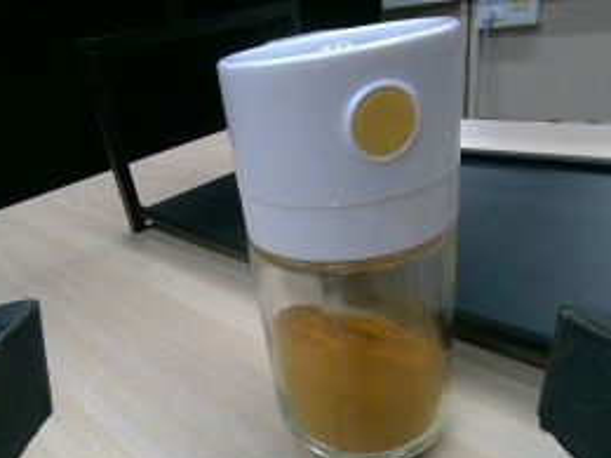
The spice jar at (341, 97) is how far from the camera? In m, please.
0.107 metres

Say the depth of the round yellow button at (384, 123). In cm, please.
11.0 centimetres

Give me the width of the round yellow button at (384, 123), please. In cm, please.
1.4 centimetres

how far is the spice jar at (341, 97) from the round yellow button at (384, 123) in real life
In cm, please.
1.1 centimetres

